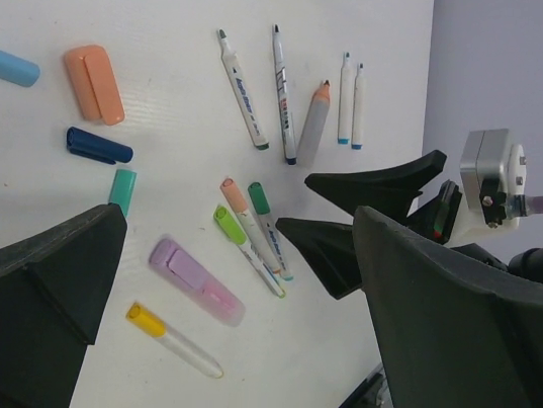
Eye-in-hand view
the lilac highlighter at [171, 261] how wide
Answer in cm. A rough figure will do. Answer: 2cm.
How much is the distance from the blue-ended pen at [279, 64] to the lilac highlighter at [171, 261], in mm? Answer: 207mm.
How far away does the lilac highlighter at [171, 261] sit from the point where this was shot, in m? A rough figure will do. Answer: 0.28m.
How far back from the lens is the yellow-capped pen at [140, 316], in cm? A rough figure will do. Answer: 27cm.
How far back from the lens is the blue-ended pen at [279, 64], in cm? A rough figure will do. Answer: 37cm.
